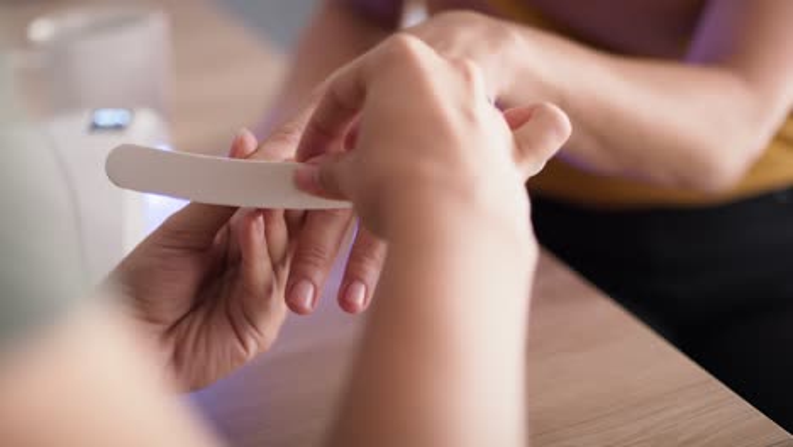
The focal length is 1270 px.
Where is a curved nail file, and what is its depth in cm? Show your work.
Position in the image: (212, 180)
Opposite edges: (105, 163), (351, 205)
Apparent size = sqrt((351 - 105)^2 + (205 - 163)^2) = 250 px
Physical size: about 13.0 cm
Depth = focal length * physical size / apparent size = 1270 * 13.0 / 250 = 66.0 cm
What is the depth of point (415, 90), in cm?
61.4
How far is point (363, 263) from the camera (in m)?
0.72
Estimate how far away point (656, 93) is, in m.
0.84
